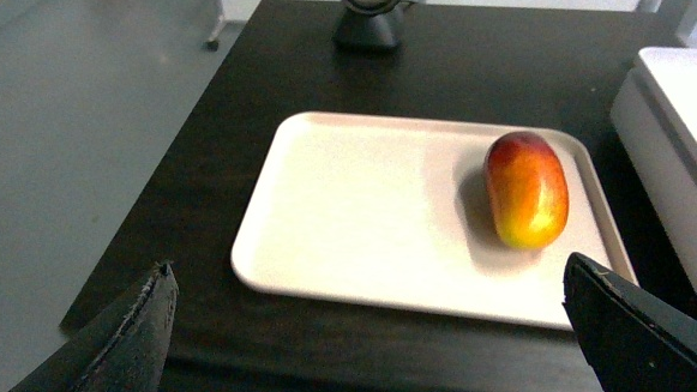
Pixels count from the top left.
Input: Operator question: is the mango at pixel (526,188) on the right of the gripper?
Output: yes
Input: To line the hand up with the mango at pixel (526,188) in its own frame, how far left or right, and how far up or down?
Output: Shift 5.7 in to the right and 5.2 in down.
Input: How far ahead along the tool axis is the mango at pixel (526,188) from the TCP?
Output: About 8.9 in along the axis.
